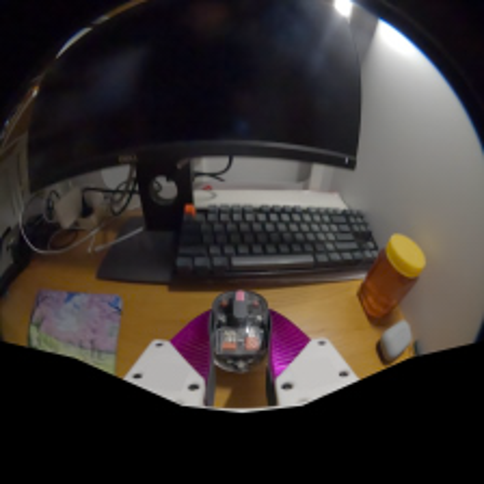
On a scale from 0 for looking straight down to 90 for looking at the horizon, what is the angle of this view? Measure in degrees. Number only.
51
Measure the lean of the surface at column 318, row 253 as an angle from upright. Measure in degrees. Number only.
80
